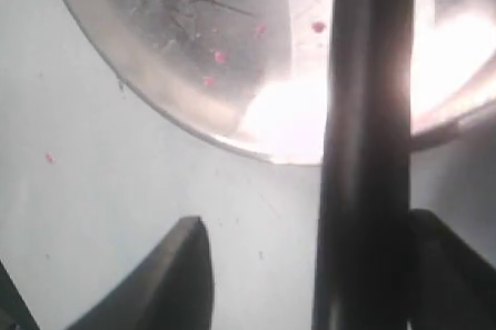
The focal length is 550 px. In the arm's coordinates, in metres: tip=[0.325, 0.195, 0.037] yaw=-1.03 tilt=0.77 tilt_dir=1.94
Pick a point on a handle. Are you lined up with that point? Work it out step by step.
Handle: pixel (366, 232)
Spot straight below the gripper: (400, 242)
Error right in the image: about 0.018 m (measured in the arm's xy plane; from this camera angle, the point appears left of the landing spot)
Error up in the image: about 0.021 m
Image right, in the arm's axes = (cos(yaw), sin(yaw)) = (cos(-1.03), sin(-1.03)) = (0.515, -0.857)
Image up, in the arm's axes = (-sin(yaw), cos(yaw)) = (0.857, 0.515)
Move = error right * image right + error up * image up = 0.018 * (0.515, -0.857) + 0.021 * (0.857, 0.515) = (0.027, -0.005) m
Goal = tip + move = (0.325, 0.195) + (0.027, -0.005) = (0.352, 0.190) m
Distance to move = sqrt(0.027^2 + (-0.005)^2) = 0.027 m
Lined up (within 0.02 m)? 0.027 >= 0.02, so no
